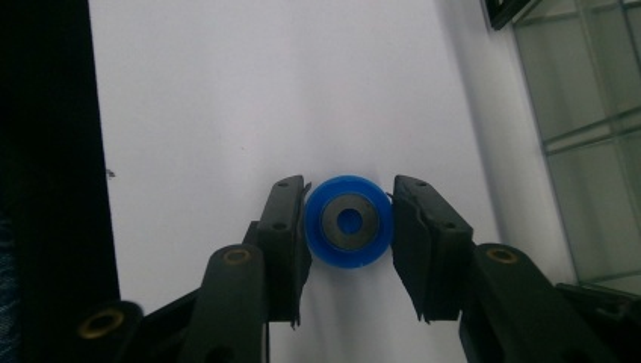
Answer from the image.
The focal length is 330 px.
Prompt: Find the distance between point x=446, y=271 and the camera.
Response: About 6.9cm

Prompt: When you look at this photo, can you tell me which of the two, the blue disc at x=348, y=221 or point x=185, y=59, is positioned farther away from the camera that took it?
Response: Point x=185, y=59

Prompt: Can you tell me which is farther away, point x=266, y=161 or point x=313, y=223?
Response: Point x=266, y=161

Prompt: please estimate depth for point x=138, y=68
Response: About 12.0cm

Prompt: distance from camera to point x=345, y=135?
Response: About 11.7cm

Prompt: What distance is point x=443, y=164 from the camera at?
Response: About 11.5cm

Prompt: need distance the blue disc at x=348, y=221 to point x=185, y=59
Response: About 8.5cm

